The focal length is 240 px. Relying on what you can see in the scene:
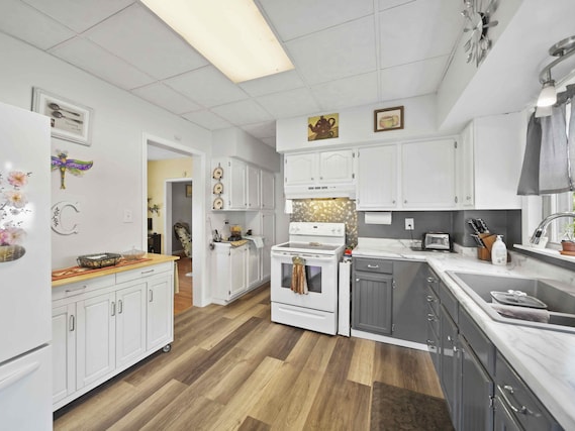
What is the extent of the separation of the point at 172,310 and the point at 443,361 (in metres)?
2.26

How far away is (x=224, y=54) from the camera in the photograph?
1.86m

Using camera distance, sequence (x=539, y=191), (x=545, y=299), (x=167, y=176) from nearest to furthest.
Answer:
(x=545, y=299)
(x=539, y=191)
(x=167, y=176)

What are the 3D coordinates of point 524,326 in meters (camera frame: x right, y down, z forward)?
(0.92, 0.43, 0.95)

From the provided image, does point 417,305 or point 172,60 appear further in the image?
point 417,305

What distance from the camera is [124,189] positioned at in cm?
224

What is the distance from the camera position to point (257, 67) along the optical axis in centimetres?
201

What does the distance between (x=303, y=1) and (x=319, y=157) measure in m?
1.77

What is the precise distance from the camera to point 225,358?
2.12m

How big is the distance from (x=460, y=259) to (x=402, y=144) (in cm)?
131

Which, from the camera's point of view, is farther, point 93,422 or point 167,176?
point 167,176

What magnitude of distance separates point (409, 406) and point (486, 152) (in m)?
2.09

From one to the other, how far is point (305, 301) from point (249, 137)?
8.32 ft

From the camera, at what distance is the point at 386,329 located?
2398 millimetres

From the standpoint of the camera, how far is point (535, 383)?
660 millimetres

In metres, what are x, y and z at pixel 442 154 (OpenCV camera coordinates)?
(1.63, -0.64, 2.56)

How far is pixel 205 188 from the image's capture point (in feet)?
10.9

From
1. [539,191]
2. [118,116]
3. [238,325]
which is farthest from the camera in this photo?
[238,325]

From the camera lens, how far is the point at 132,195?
2.31 meters

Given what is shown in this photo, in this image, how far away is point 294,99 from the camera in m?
2.53

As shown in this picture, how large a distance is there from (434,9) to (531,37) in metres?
0.53

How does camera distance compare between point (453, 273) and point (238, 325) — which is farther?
point (238, 325)

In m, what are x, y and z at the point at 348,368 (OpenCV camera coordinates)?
(0.51, 1.31, 2.04)
